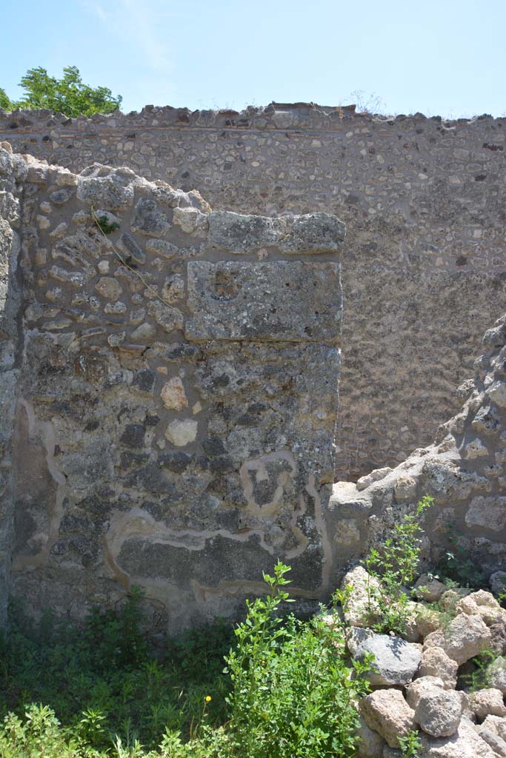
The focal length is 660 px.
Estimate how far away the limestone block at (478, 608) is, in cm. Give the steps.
Edge pixels: (458, 602), (505, 626)
Physical size ≈ 22.3 cm
Apparent size = √((505 - 458)² + (626 - 602)²) = 53 px
Distance = focal length · physical size / apparent size = 660 · 22.3 / 53 = 277.7 cm
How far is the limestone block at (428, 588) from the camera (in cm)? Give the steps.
Edge pixels: (415, 582), (441, 596)
Physical size ≈ 13.0 cm
Apparent size = √((441 - 415)² + (596 - 582)²) = 30 px
Distance = focal length · physical size / apparent size = 660 · 13.0 / 30 = 286.0 cm
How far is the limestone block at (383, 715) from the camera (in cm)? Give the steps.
Edge pixels: (366, 696), (399, 747)
Physical size ≈ 21.2 cm
Apparent size = √((399 - 366)² + (747 - 696)²) = 61 px
Distance = focal length · physical size / apparent size = 660 · 21.2 / 61 = 229.4 cm
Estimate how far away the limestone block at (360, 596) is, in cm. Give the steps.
Edge pixels: (360, 565), (360, 626)
Physical size ≈ 26.4 cm
Apparent size = 626 - 565 = 61 px
Distance = focal length · physical size / apparent size = 660 · 26.4 / 61 = 285.6 cm
